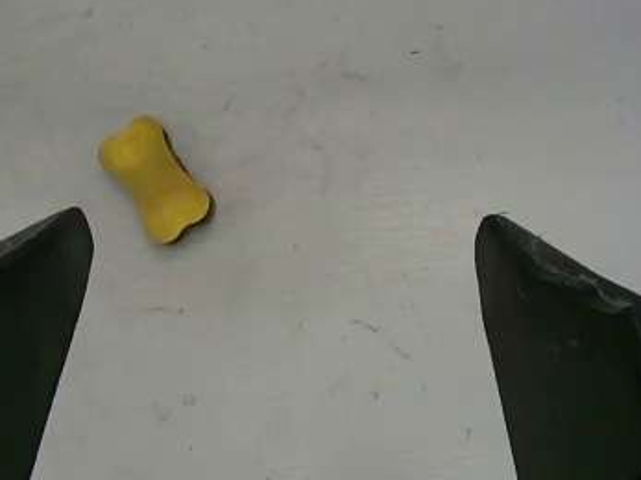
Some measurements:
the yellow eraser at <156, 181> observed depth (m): 0.401
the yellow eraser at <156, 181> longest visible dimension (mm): 68
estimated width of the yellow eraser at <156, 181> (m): 0.033
